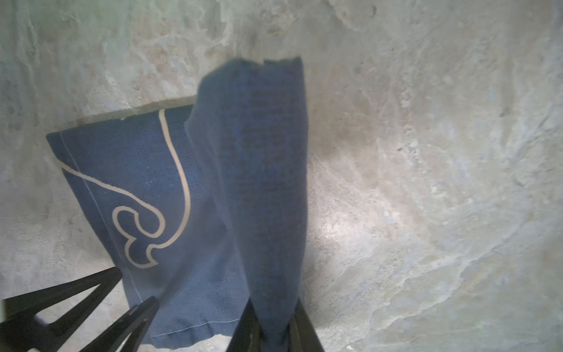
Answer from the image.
The approach depth from the fingertips to the pillowcase at column 145, row 182 is about 10 centimetres.
Taken left-right from the claw, the pillowcase at column 145, row 182 is located 12 centimetres left.
